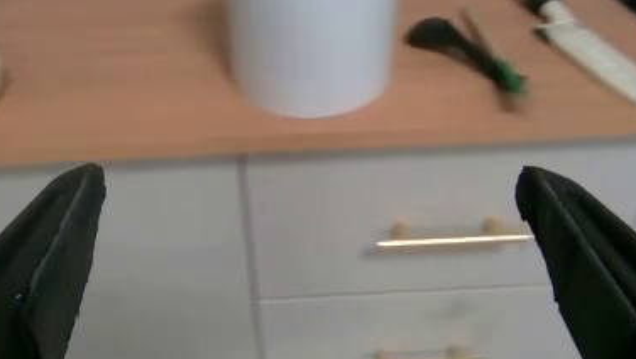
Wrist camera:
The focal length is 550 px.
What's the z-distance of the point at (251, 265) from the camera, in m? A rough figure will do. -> 0.58 m
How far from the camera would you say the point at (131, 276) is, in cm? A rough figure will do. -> 57 cm
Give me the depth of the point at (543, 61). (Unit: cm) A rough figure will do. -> 56 cm
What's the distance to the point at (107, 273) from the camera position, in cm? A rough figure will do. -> 57 cm
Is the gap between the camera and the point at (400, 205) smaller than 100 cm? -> yep
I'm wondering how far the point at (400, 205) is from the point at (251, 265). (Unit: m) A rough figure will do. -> 0.17 m
